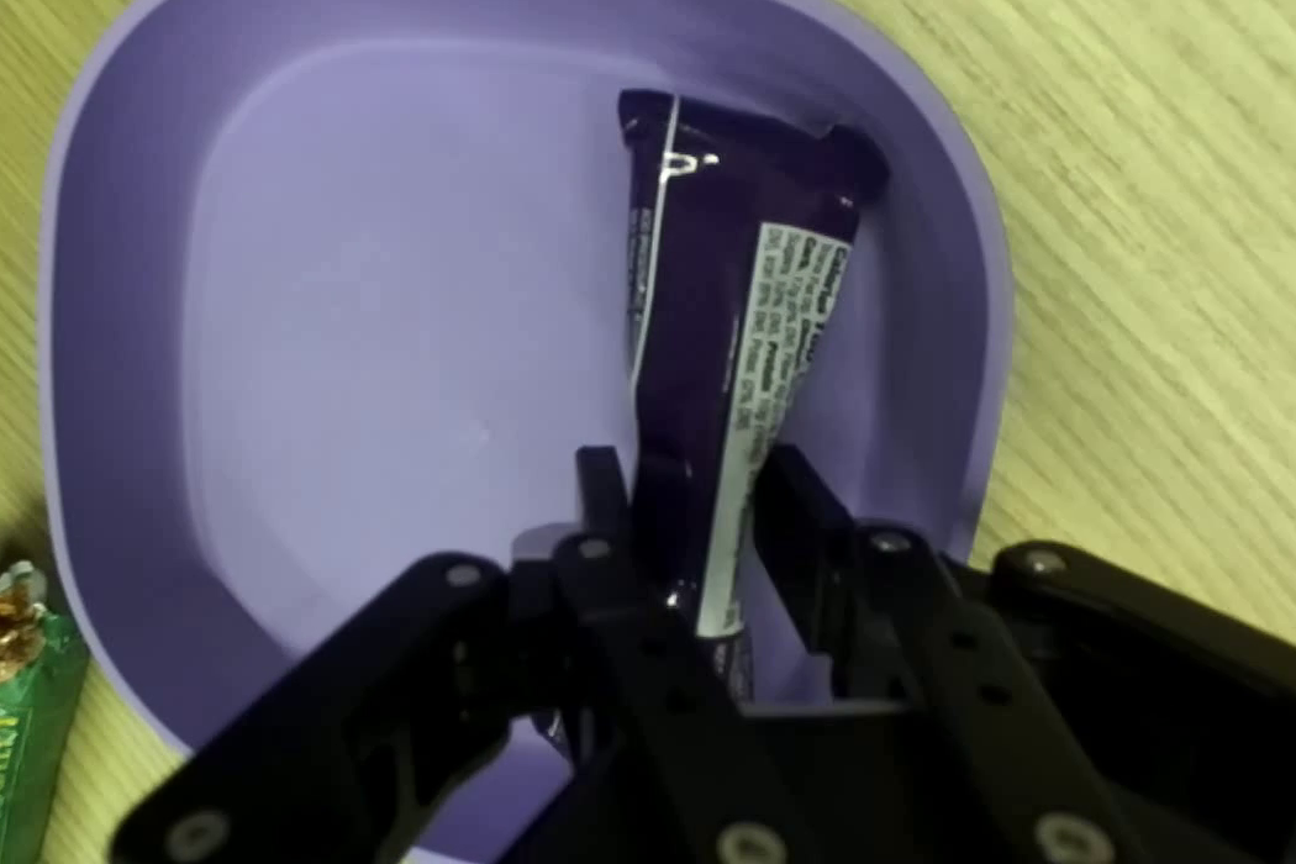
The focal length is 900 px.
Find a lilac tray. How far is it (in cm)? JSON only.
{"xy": [346, 285], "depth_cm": 20.2}
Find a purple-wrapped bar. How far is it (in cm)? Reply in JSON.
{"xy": [702, 285], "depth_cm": 13.9}
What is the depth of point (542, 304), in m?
0.190
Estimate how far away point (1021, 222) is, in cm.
16.4
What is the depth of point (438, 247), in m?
0.193
